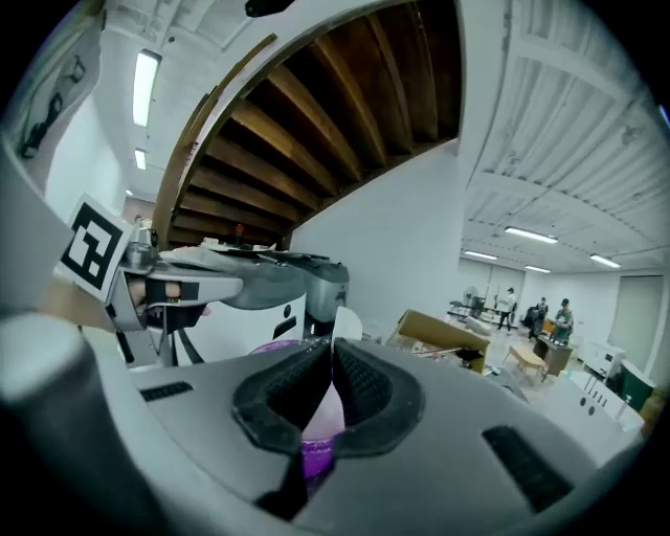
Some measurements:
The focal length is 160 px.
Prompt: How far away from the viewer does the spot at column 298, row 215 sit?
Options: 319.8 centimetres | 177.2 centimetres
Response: 177.2 centimetres

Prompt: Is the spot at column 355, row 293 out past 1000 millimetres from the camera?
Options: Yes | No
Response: Yes

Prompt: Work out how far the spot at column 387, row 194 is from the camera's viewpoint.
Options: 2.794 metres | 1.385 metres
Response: 1.385 metres

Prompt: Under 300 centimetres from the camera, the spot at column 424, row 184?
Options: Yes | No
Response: Yes

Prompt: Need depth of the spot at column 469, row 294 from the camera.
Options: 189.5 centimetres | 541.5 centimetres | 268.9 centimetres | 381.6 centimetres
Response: 381.6 centimetres

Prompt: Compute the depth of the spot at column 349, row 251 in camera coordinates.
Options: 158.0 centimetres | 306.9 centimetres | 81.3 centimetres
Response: 158.0 centimetres

